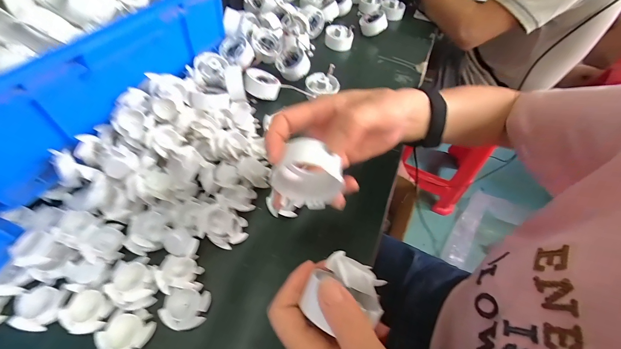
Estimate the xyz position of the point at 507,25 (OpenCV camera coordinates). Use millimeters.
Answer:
(411, -312, 554)

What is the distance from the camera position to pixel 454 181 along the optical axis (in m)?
1.059

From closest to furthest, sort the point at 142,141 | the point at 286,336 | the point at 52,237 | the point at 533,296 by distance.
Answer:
the point at 286,336 < the point at 533,296 < the point at 52,237 < the point at 142,141

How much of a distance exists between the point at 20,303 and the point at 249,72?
369 millimetres

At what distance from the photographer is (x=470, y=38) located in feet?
1.943

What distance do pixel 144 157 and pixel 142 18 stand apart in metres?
0.171

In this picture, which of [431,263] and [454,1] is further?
[454,1]

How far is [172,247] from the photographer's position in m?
0.274

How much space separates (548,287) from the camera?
208 mm

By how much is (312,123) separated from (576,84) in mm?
2085

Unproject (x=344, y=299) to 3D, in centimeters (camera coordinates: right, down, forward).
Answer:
(2.1, 7.6, 16.1)

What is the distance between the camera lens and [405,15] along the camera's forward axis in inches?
25.61

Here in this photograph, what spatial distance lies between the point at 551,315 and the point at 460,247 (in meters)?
1.005

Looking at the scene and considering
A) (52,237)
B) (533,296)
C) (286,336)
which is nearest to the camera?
(286,336)

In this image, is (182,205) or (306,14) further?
(306,14)

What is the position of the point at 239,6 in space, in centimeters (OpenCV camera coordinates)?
(-14.0, -33.3, 52.7)

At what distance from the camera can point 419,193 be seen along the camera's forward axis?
1.210m

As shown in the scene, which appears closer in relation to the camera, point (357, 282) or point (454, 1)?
point (357, 282)

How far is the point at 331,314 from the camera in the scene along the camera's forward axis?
6.18 inches

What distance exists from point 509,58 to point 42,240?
0.973 m

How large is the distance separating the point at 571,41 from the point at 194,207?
87.7 cm

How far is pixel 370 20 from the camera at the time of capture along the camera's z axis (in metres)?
0.561

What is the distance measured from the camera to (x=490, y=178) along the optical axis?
1.301 m
